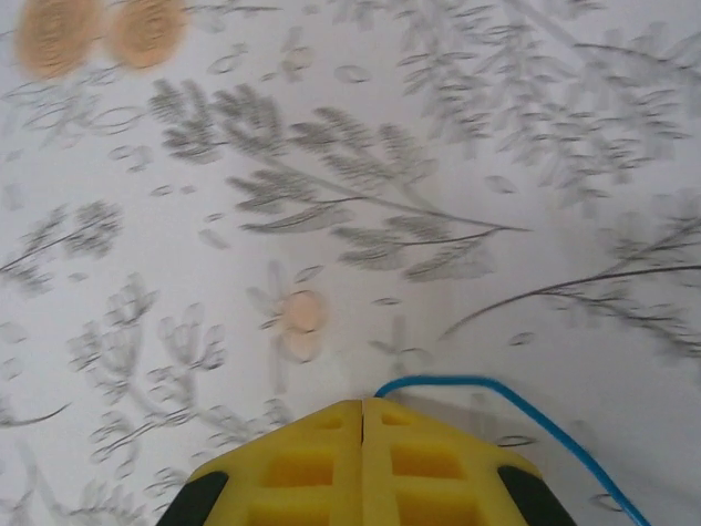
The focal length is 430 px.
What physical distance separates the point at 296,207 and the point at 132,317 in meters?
0.06

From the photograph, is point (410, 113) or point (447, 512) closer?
point (447, 512)

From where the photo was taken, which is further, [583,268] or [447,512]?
[583,268]

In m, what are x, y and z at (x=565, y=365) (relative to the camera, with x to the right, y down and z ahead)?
(0.044, 0.021, 0.087)

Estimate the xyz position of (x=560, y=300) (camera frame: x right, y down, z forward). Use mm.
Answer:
(44, 8, 88)

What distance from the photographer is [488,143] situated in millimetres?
97

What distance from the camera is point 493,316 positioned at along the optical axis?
0.09m

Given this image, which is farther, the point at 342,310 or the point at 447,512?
the point at 342,310

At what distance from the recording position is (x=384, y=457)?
6.7 cm

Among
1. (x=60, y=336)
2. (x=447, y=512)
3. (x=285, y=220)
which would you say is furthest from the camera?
(x=60, y=336)

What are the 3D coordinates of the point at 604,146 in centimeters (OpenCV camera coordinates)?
(5.3, -2.4, 8.9)

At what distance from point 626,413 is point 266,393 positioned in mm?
79

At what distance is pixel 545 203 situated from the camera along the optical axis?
0.09 m

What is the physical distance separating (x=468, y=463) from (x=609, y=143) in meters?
0.07

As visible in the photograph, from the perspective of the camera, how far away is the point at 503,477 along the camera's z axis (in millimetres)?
61

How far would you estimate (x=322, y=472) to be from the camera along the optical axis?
0.07 metres

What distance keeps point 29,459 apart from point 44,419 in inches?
0.51

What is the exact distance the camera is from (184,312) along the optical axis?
11.8 cm

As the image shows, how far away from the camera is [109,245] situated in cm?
12.9

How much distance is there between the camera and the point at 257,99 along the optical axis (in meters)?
0.12

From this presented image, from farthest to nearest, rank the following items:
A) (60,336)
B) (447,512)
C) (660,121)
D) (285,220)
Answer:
(60,336) → (285,220) → (660,121) → (447,512)

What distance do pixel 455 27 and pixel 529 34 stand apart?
17 millimetres

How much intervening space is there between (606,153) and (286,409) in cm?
9.2
